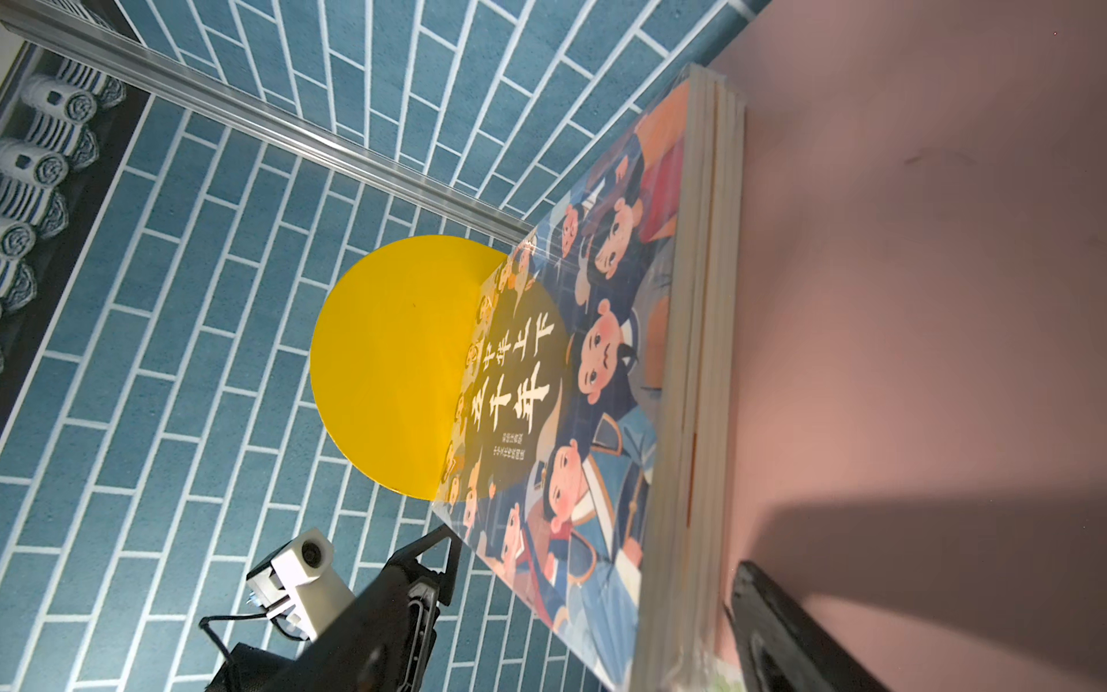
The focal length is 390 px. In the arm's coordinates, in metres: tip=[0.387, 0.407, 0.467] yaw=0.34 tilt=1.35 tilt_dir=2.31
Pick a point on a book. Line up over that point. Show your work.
Book: pixel (582, 488)
Going straight down, the gripper lands at: (612, 591)
Gap right in the picture ≈ -0.011 m
Gap up in the picture ≈ 0.029 m
Picture right, in the arm's axes = (cos(yaw), sin(yaw)) = (cos(0.34), sin(0.34)) = (0.943, 0.333)
Picture up, in the arm's axes = (-sin(yaw), cos(yaw)) = (-0.333, 0.943)
Move = gap right × picture right + gap up × picture up = -0.011 × (0.943, 0.333) + 0.029 × (-0.333, 0.943) = (-0.020, 0.024) m
Target = tip + move = (0.387, 0.407) + (-0.020, 0.024) = (0.367, 0.431) m
Length of the move = √((-0.020)² + 0.024²) = 0.031 m
Lined up before moving (within 0.02 m)? 0.031 ≥ 0.02, so no
